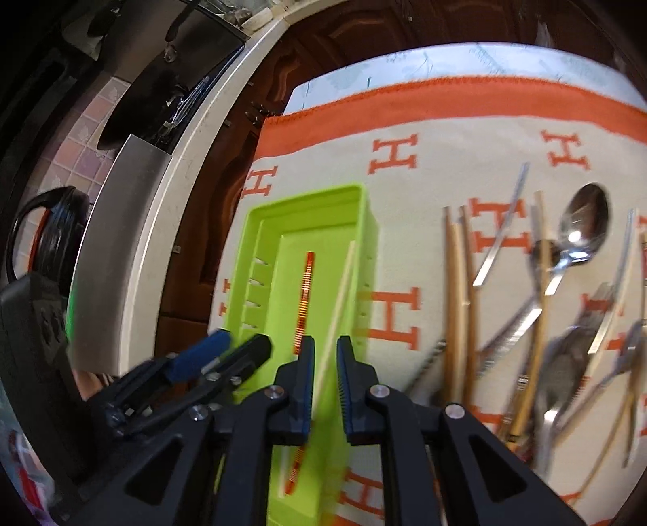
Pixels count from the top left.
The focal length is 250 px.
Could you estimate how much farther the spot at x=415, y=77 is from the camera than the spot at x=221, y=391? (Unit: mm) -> Just about 118 millimetres.
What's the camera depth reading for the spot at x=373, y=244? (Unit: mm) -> Estimated at 182 millimetres.
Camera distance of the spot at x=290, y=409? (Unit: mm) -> 74 millimetres.
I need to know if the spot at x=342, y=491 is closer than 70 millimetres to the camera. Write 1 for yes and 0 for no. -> 0
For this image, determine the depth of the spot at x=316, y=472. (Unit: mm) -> About 165 millimetres.
